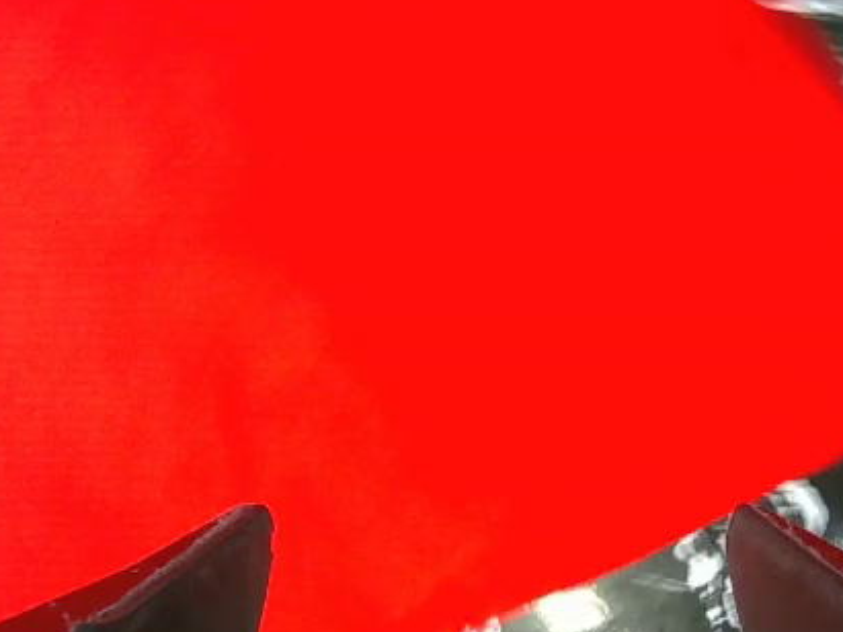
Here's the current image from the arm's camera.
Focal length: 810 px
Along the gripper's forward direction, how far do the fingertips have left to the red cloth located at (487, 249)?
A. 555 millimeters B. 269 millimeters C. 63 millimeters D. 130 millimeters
D.
